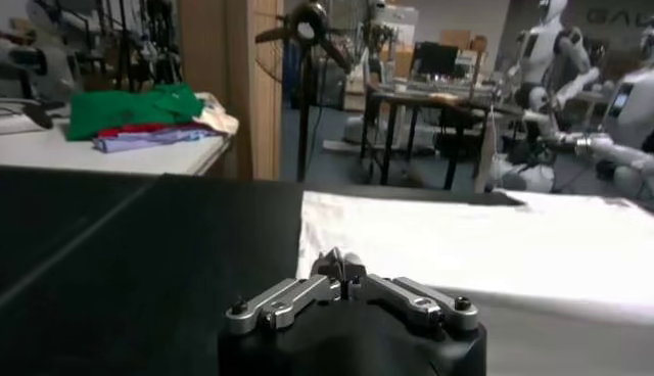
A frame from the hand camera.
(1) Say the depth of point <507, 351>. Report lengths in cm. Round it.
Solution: 27 cm.
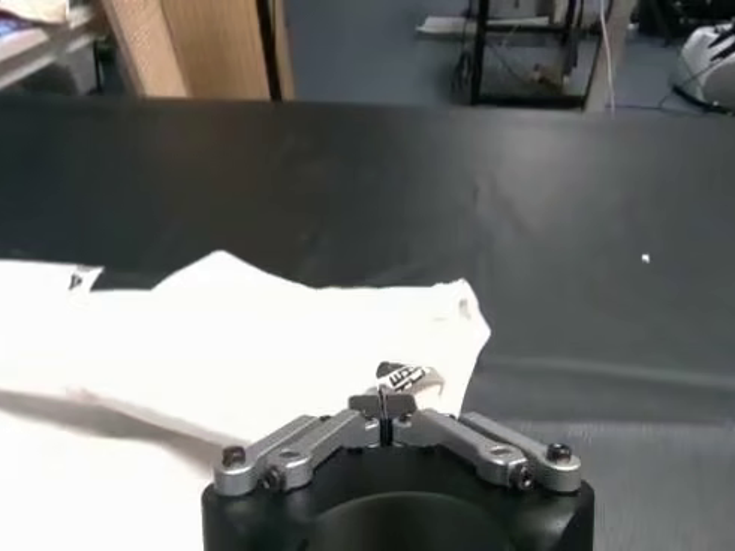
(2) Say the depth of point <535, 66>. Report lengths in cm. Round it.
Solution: 268 cm.
